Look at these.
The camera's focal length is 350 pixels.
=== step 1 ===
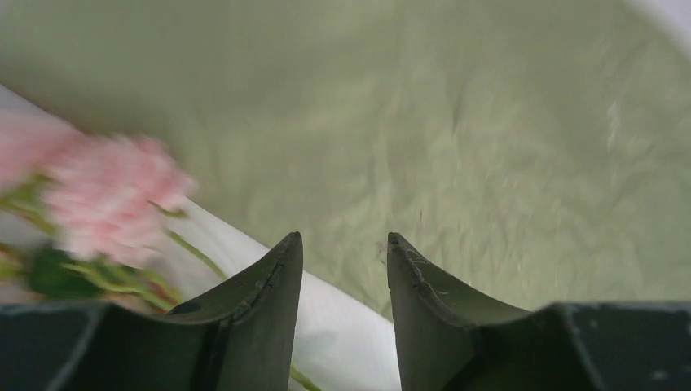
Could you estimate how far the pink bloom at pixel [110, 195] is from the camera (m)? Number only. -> 0.177
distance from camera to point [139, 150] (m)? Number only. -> 0.198
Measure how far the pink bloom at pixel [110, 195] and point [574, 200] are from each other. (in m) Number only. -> 0.297
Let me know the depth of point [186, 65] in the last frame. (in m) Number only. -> 0.213
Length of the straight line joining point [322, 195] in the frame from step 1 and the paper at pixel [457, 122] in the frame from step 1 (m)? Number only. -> 0.103
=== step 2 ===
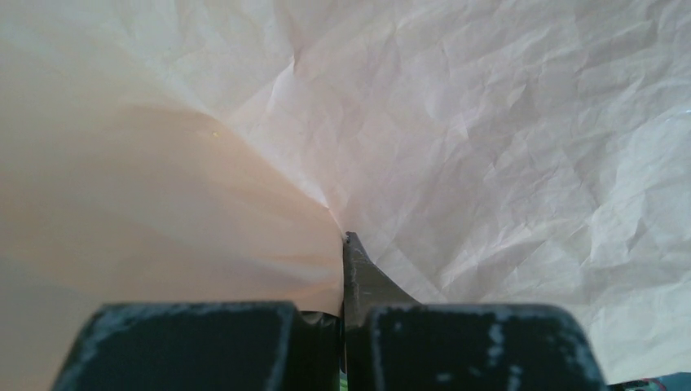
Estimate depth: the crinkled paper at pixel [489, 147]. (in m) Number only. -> 0.195
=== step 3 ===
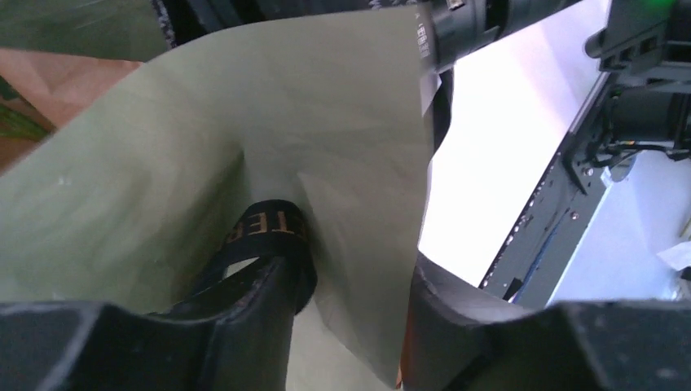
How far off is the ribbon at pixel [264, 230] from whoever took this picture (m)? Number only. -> 0.127
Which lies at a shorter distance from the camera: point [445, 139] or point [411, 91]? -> point [411, 91]
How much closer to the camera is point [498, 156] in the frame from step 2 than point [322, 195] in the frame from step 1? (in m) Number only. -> 0.043
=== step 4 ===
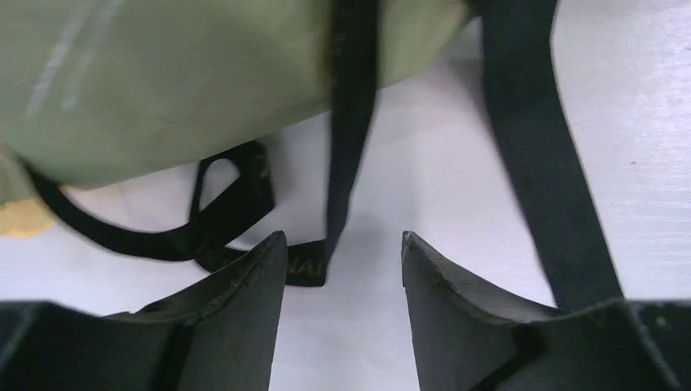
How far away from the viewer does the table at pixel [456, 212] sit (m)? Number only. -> 0.155
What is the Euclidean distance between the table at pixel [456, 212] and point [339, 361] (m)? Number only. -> 0.120
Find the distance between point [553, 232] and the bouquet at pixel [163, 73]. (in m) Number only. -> 0.156
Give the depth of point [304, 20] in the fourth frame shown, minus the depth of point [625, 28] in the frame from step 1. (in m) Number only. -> -0.133
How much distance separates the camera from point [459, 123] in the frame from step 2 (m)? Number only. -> 0.191
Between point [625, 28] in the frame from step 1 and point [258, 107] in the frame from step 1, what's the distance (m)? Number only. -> 0.245
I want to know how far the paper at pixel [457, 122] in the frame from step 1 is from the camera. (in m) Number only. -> 0.234
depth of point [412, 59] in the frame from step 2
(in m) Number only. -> 0.176
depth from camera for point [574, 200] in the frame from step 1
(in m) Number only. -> 0.254
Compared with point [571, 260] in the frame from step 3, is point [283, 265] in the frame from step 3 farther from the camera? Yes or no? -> No
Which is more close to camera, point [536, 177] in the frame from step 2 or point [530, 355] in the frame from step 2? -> point [530, 355] in the frame from step 2
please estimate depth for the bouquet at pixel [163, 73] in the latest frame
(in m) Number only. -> 0.107
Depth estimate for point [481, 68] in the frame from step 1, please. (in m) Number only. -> 0.227
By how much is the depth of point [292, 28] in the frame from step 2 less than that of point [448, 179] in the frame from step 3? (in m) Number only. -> 0.146
